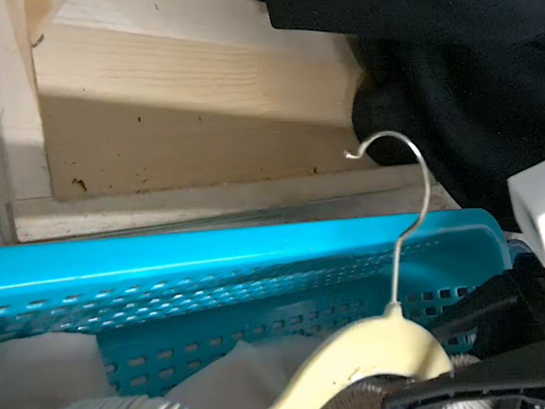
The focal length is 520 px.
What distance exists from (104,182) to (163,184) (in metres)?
0.030

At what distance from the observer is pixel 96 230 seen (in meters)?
0.234

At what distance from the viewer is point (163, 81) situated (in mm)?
312

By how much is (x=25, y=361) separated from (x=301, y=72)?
0.241 metres

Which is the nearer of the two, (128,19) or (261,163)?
(128,19)

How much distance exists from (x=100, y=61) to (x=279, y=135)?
0.371 feet

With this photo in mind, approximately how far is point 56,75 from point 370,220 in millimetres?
165

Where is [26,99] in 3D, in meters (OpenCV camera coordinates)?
(-0.092, -0.038, 0.227)

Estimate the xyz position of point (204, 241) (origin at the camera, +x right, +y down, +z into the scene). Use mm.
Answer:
(-22, 12, 197)

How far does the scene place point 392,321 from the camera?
0.719 ft

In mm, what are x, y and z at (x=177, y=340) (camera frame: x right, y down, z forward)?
(-45, 65, 285)

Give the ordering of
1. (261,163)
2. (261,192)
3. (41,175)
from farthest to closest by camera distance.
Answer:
1. (261,163)
2. (261,192)
3. (41,175)

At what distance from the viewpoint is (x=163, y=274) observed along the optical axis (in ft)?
0.626

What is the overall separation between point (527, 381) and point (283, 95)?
231 mm

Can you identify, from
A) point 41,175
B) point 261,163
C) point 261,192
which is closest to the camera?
point 41,175

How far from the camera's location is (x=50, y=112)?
0.276 metres

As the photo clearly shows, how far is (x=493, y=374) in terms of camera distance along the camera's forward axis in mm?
206

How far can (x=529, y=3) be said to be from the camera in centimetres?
24.9

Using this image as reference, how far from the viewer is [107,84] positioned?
0.294 meters

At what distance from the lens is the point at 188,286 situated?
0.733 feet

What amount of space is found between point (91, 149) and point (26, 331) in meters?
0.104

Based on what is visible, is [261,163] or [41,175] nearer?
[41,175]

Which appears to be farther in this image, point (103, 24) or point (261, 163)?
point (261, 163)
